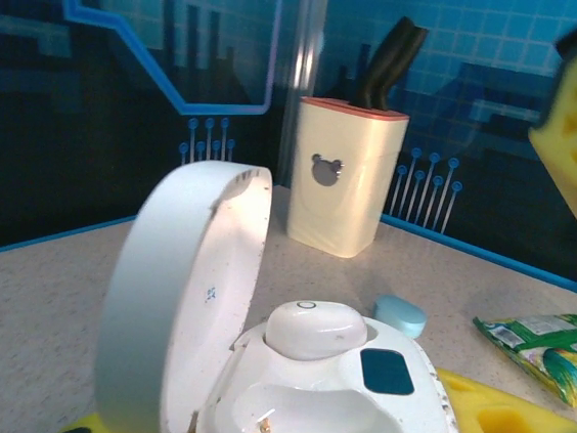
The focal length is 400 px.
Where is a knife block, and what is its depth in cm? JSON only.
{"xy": [344, 174], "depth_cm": 52.9}
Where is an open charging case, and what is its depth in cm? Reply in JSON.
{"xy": [323, 430], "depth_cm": 5.8}
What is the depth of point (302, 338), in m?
0.076
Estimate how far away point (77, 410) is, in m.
0.277
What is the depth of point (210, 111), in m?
0.676
